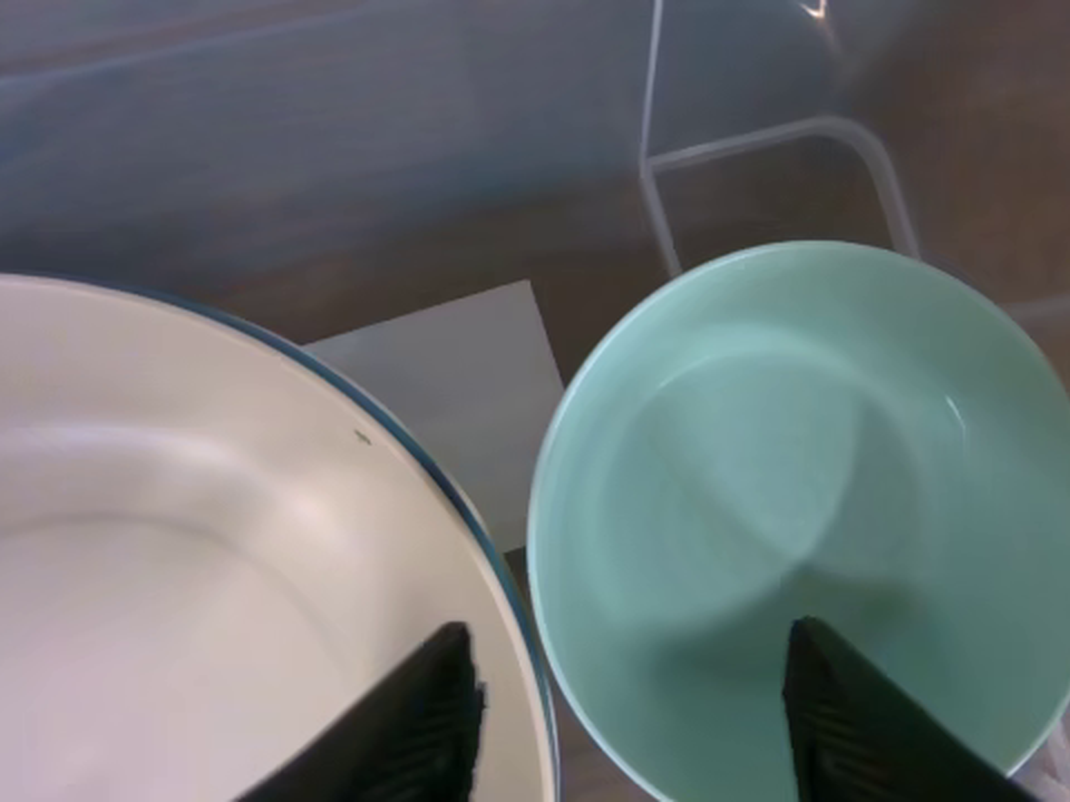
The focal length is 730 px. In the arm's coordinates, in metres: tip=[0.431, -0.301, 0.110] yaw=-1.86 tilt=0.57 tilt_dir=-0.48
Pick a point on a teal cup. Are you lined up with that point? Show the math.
Teal cup: at (819, 460)
Going straight down, the gripper lands at: (595, 577)
Error right in the image ≈ 0.059 m
Error up in the image ≈ 0.029 m
Image right, in the arm's axes = (cos(yaw), sin(yaw)) = (cos(-1.86), sin(-1.86)) = (-0.285, -0.958)
Image up, in the arm's axes = (-sin(yaw), cos(yaw)) = (0.958, -0.285)
Move = error right × image right + error up × image up = 0.059 × (-0.285, -0.958) + 0.029 × (0.958, -0.285) = (0.011, -0.065) m
New position = tip + move = (0.431, -0.301) + (0.011, -0.065) = (0.442, -0.366) m
Distance to move = √(0.011² + (-0.065)²) = 0.066 m
Lined up (within 0.02 m)? 0.066 ≥ 0.02, so no
